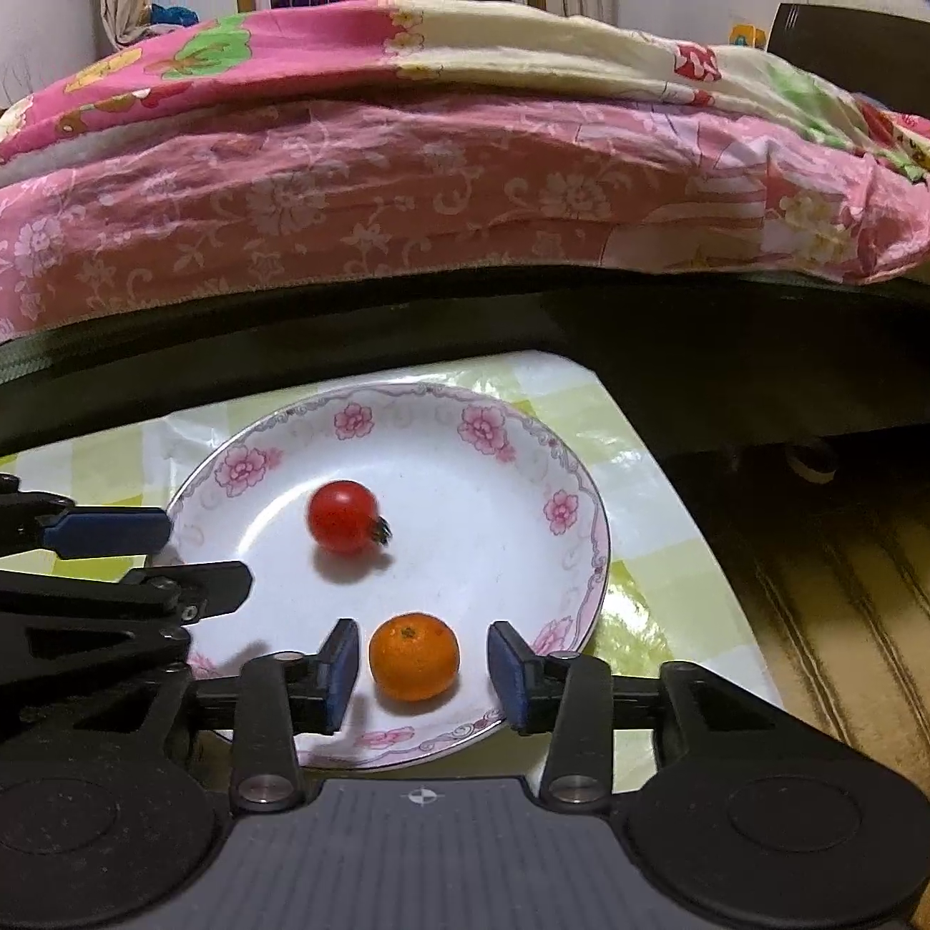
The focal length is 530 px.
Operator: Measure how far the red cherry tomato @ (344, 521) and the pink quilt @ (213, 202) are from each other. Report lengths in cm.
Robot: About 19.5 centimeters, straight-line.
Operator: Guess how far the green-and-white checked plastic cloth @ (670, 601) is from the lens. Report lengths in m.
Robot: Roughly 0.196 meters.
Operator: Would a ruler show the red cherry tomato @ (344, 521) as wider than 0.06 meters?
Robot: no
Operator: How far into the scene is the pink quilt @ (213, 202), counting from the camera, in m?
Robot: The depth is 0.240 meters.
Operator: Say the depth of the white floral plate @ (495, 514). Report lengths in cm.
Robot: 22.6 centimeters from the camera.
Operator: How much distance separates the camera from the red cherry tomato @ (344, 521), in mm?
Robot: Around 206 millimeters.
